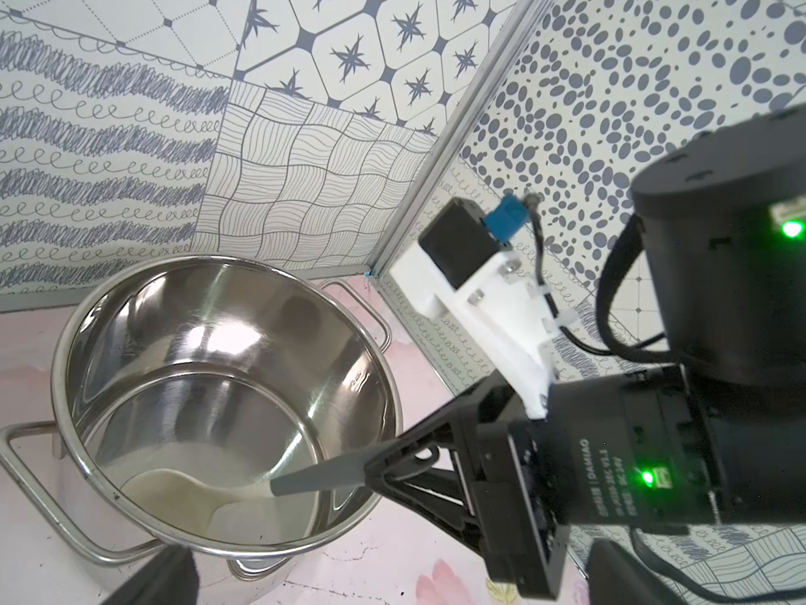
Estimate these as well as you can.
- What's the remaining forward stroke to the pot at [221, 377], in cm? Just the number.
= 35.7
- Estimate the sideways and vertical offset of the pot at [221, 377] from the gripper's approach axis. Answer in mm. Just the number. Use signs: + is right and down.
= (-203, 180)
